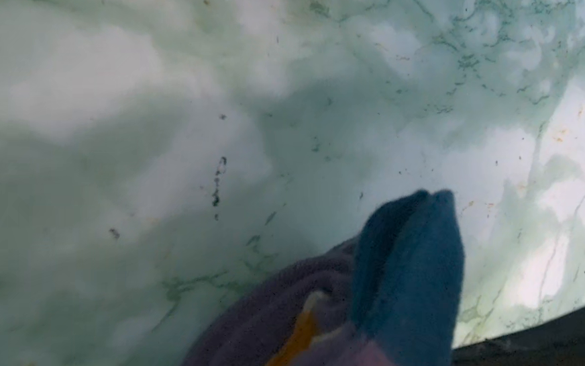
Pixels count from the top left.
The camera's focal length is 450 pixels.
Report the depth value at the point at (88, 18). Its depth is about 10.6 cm.
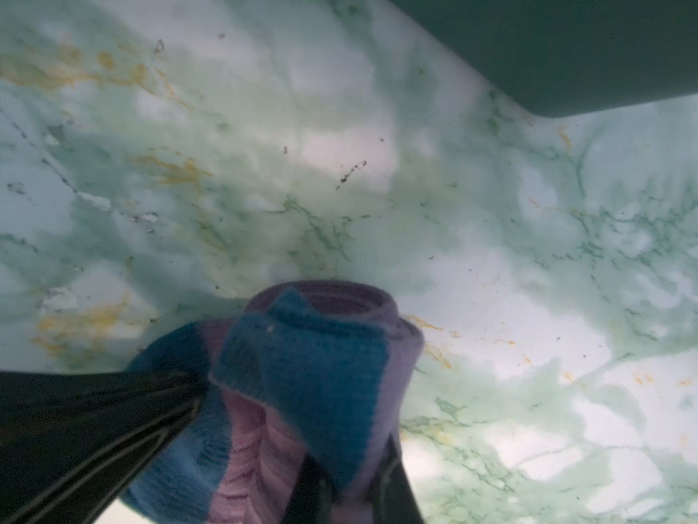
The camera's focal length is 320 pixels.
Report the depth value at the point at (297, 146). Its depth is about 11.5 cm.
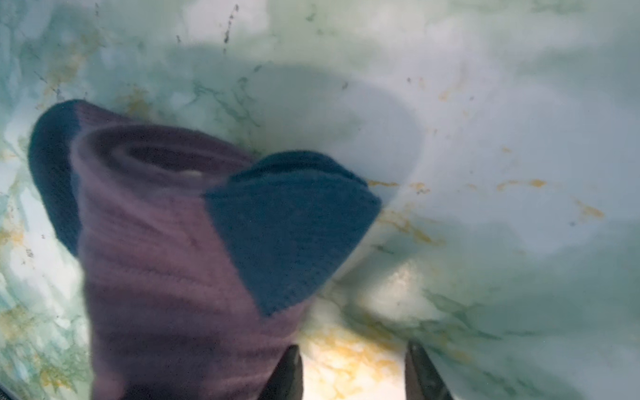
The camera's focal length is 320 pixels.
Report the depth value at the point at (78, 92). Its depth is about 16.0 cm.
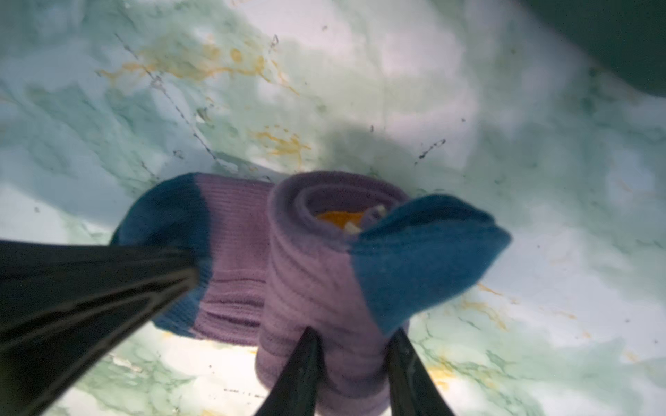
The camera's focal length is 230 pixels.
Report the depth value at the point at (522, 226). Its depth is about 10.2 cm.
